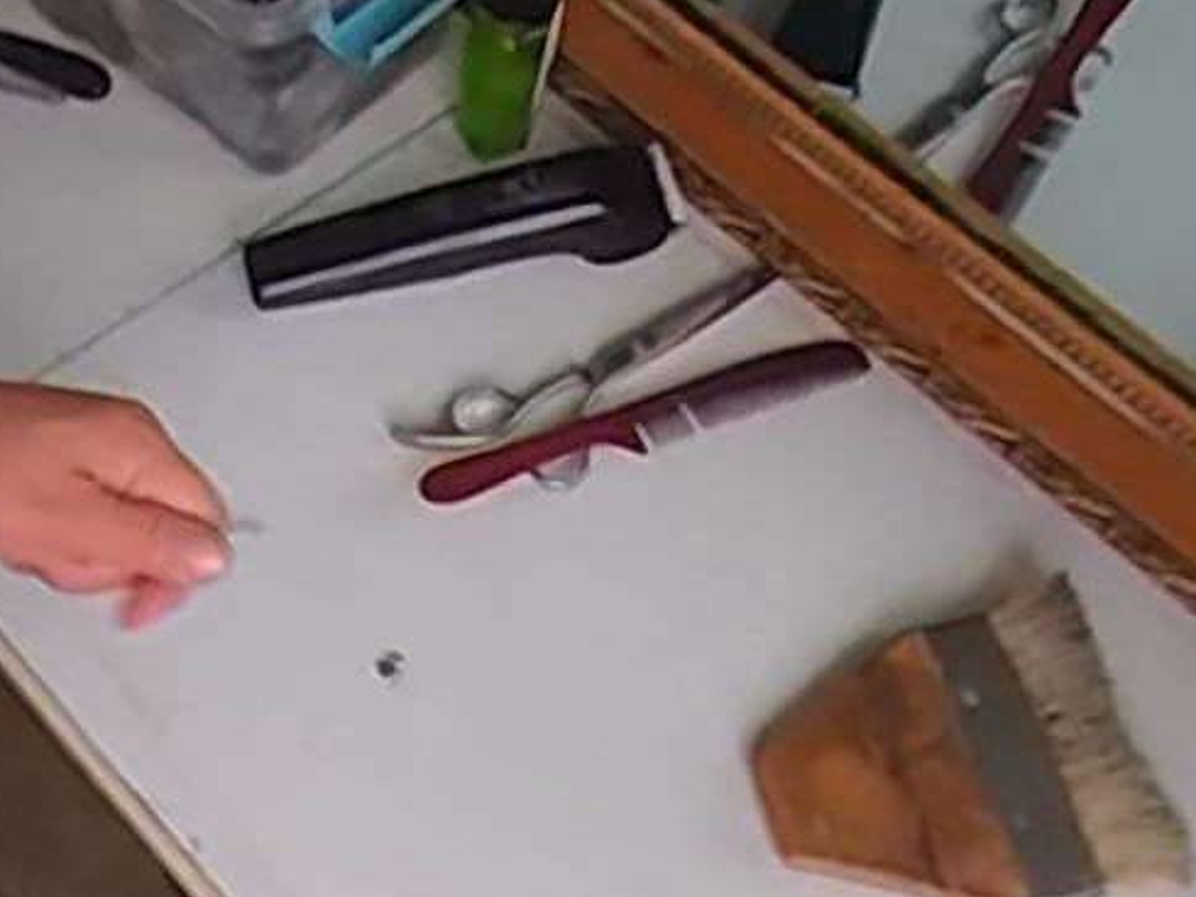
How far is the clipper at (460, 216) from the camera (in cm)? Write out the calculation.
Edge pixels: (242, 263), (673, 191)
Actual size ≈ 17.4 cm
Size in the image = √((673 − 242)² + (263 − 191)²) = 437 px
Focal length ≈ 1690 px
Distance = focal length × actual size ÷ size in the image = 1690 × 17.4 ÷ 437 = 67.3 cm
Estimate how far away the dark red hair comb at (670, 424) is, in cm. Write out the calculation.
Edge pixels: (420, 499), (862, 350)
Actual size ≈ 17.9 cm
Size in the image = √((862 − 420)² + (499 − 350)²) = 466 px
Distance = focal length × actual size ÷ size in the image = 1690 × 17.9 ÷ 466 = 64.9 cm
